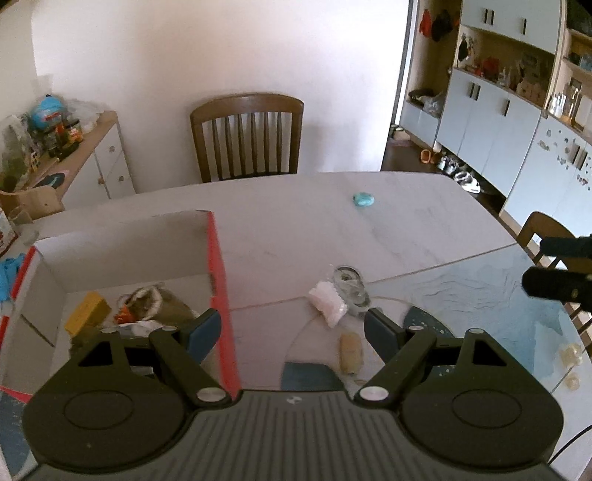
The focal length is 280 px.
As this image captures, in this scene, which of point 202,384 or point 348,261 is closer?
point 202,384

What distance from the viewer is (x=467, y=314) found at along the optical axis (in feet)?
1.11

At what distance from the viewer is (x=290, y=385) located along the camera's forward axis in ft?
0.89

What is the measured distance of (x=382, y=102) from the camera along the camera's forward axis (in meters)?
1.17

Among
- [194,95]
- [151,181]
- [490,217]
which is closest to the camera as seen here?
[490,217]

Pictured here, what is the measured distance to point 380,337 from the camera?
120 mm

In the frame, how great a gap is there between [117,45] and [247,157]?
752mm

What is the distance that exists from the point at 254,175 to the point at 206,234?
902 millimetres

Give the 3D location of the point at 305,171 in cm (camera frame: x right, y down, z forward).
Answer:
(6.1, -37.4, 134.0)

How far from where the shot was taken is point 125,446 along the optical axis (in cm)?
3.5

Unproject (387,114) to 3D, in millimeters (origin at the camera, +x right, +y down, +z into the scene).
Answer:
(473, -665, 1228)

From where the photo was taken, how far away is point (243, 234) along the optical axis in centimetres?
43.7

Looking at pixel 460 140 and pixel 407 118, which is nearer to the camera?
pixel 460 140

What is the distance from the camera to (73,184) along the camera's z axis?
0.54 metres

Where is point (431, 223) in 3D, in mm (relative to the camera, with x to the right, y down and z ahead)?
(263, -44, 481)

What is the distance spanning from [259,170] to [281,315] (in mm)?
955

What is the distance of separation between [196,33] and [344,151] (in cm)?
89.7

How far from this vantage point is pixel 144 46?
0.72m

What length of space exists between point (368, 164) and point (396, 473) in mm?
1524

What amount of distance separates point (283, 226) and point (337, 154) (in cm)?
100.3

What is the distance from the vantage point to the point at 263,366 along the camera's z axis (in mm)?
287

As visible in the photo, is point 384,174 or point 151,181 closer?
point 384,174

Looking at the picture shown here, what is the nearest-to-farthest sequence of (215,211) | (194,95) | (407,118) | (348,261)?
(348,261) → (215,211) → (194,95) → (407,118)
